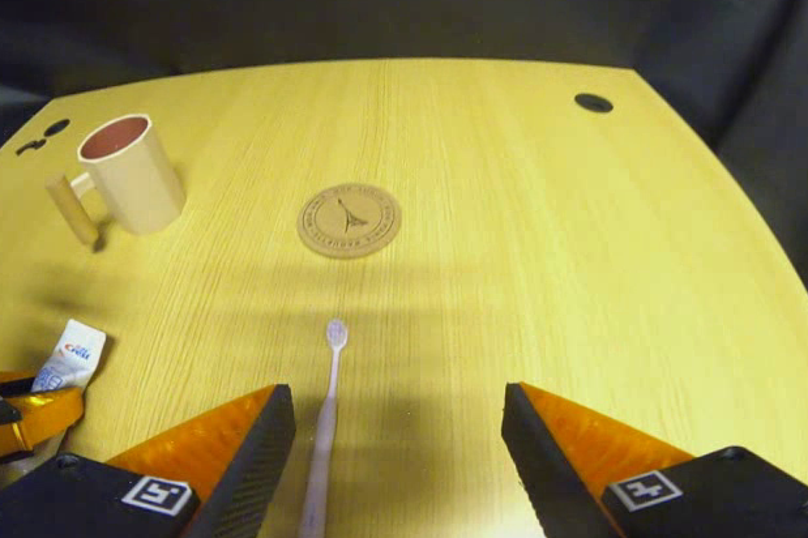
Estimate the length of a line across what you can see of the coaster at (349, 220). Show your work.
Physical size ≈ 9.3 cm
Edges: (296, 221), (401, 221)
Apparent size = 401 - 296 = 105 px
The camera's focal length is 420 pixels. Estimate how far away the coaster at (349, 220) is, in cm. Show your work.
Distance = focal length * physical size / apparent size = 420 * 9.3 / 105 = 37.2 cm
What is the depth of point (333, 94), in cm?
54.4
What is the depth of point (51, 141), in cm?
51.2
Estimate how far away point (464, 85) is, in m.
0.556
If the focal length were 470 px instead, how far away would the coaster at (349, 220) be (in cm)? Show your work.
Distance = focal length * physical size / apparent size = 470 * 9.3 / 105 = 41.6 cm
